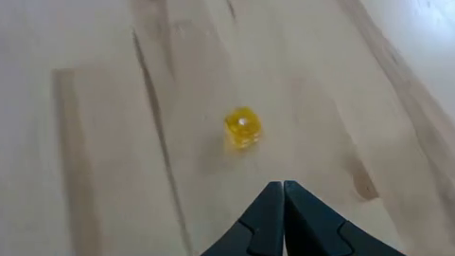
Looking through the camera, the small yellow die seen at (241, 128) is about 0.13 m away.
